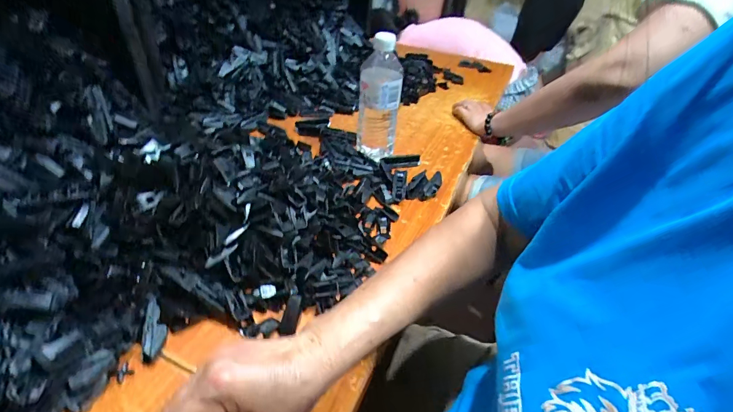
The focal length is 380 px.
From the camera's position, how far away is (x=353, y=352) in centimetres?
30.0

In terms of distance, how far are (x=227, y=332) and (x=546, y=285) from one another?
1.012 ft

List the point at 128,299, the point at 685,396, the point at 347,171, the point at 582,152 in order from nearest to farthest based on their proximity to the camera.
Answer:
the point at 685,396 → the point at 582,152 → the point at 128,299 → the point at 347,171

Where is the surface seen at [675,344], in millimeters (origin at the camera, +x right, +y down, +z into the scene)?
(148, 66, 180)

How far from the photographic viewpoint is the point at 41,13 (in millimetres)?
461

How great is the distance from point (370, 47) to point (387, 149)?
1.613 feet

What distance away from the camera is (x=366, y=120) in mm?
670

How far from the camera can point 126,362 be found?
0.36 m

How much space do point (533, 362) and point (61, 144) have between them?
0.52 metres

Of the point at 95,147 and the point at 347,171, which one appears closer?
the point at 95,147

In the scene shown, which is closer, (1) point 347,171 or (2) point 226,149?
(2) point 226,149

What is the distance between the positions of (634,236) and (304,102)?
732 millimetres

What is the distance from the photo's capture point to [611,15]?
215.2 centimetres

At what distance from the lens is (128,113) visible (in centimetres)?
49.7

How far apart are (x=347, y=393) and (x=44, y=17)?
568mm

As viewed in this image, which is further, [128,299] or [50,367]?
[128,299]

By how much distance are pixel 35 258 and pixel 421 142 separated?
0.63m

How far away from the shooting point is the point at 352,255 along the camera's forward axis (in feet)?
1.57

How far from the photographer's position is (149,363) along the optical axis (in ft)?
1.19

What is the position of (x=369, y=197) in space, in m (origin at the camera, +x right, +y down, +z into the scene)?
(0.004, -0.013, 0.589)

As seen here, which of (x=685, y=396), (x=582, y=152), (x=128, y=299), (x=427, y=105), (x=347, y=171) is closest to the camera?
(x=685, y=396)

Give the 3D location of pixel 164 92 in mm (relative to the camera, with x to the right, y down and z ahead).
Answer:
(-387, -217, 721)

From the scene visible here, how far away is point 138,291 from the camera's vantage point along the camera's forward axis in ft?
1.26
